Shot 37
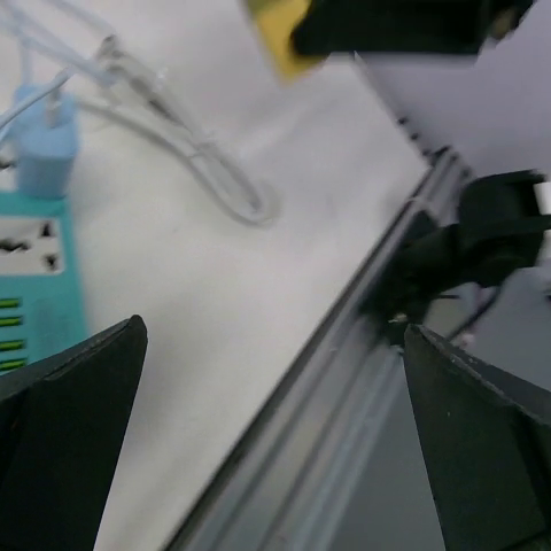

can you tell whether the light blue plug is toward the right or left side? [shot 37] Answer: Left
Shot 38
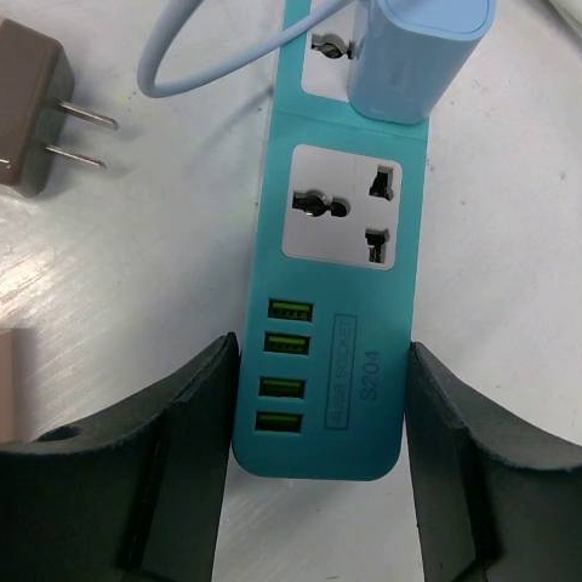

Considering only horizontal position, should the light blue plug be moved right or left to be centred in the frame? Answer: Left
